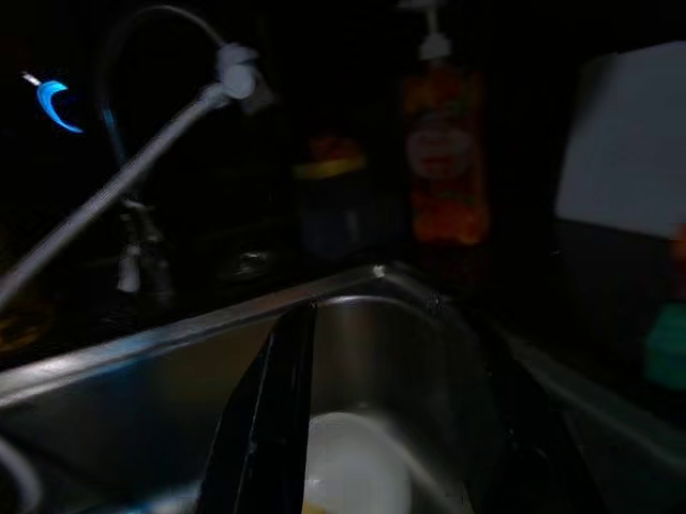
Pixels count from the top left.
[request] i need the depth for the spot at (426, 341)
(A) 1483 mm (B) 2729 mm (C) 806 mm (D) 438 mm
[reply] (D)
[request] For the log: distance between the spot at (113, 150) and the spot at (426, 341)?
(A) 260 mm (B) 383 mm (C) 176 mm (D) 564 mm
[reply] (B)
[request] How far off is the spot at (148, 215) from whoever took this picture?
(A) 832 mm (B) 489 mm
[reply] (B)
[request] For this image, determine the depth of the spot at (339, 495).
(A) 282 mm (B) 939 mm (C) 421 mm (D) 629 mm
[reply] (C)
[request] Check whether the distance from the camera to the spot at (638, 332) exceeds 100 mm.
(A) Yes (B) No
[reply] (A)
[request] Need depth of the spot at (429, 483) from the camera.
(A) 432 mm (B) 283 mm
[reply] (A)
